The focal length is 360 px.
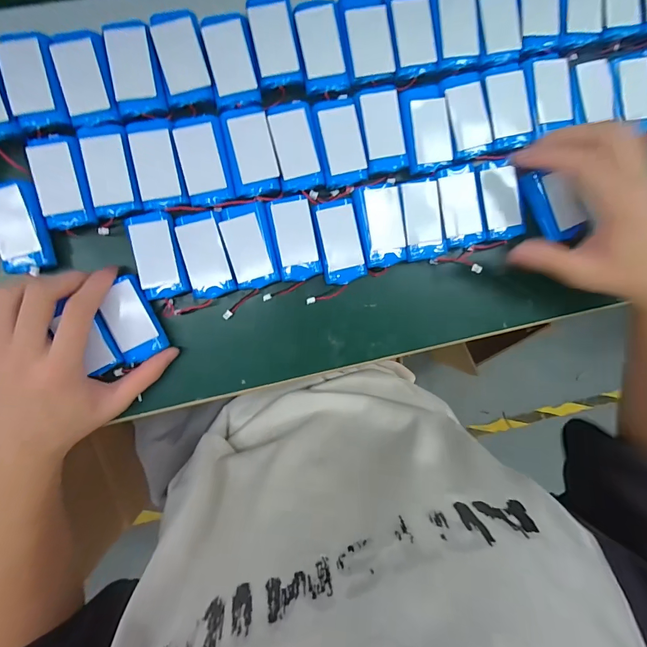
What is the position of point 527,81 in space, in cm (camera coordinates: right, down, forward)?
(17.3, -20.5, 30.4)

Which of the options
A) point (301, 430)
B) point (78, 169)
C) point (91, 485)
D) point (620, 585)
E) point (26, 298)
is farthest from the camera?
point (91, 485)

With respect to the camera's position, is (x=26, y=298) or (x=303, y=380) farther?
(x=303, y=380)

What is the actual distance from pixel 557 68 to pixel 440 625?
1.348 feet

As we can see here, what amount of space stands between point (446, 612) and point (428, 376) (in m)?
0.872

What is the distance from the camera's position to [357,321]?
1.073ft

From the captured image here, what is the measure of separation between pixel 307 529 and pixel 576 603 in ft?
0.518

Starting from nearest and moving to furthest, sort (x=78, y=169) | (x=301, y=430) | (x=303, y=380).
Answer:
1. (x=78, y=169)
2. (x=301, y=430)
3. (x=303, y=380)

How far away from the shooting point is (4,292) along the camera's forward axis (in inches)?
9.77

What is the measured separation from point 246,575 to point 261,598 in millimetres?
19

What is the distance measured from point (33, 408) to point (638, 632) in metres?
0.374

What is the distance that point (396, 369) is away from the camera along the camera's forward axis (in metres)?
0.509

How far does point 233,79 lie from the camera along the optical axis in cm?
28.2

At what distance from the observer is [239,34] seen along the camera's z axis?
27.8 centimetres

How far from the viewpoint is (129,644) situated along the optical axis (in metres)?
0.245

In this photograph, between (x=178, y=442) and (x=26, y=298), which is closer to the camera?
(x=26, y=298)

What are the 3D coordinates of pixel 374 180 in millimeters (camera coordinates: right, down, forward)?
(44, -123, 310)

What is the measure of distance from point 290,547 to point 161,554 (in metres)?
0.123

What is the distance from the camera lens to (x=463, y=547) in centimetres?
21.4

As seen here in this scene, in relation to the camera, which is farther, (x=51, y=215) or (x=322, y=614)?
(x=51, y=215)

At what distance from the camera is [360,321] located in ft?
1.074

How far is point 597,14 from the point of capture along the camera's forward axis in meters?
0.304

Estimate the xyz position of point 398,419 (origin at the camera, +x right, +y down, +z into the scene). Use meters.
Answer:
(0.075, 0.095, 0.362)
